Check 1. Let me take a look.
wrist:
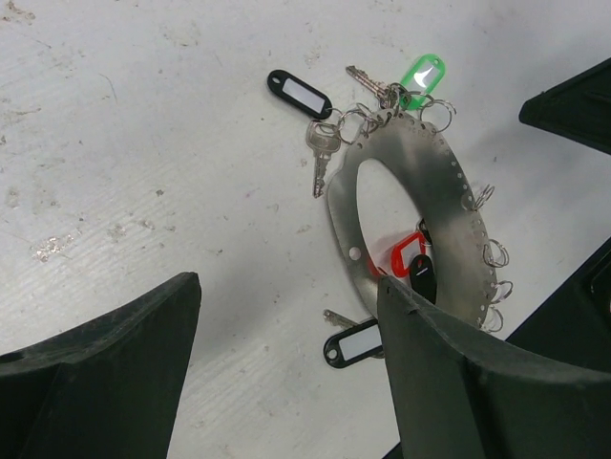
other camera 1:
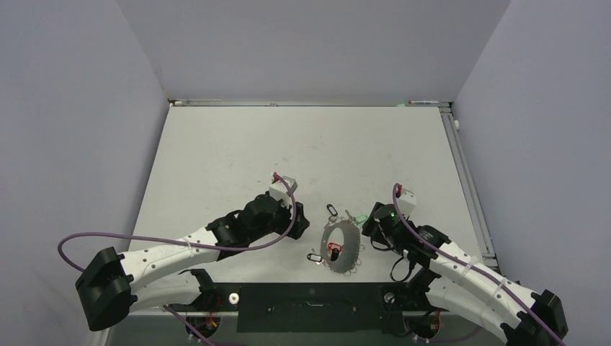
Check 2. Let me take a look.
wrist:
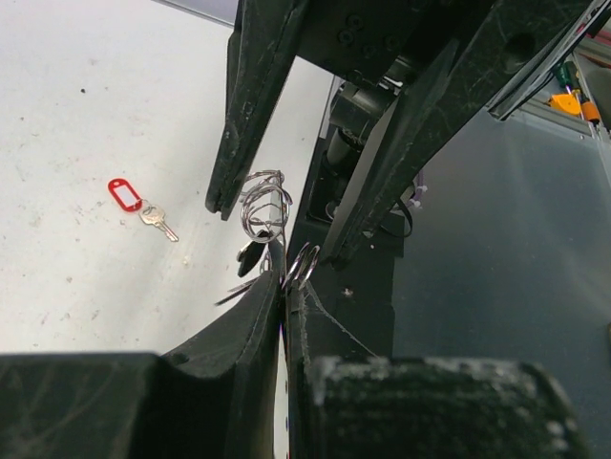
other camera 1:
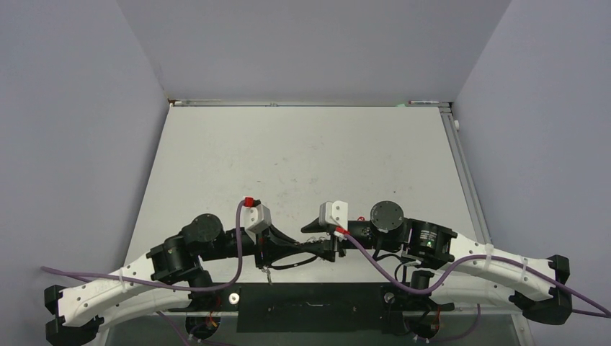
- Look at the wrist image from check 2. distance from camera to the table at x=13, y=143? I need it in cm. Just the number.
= 45.1
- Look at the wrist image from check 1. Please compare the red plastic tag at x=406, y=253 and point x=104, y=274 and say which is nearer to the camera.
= point x=104, y=274
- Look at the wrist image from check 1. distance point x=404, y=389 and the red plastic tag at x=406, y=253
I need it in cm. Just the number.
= 19.2
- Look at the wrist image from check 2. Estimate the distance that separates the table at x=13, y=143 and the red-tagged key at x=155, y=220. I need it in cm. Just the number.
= 18.2
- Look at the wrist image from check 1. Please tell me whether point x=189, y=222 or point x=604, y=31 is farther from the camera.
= point x=604, y=31
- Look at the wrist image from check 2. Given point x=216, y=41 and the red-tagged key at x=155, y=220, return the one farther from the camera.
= point x=216, y=41
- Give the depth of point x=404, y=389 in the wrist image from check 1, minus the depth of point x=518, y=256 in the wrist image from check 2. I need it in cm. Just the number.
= -45.3
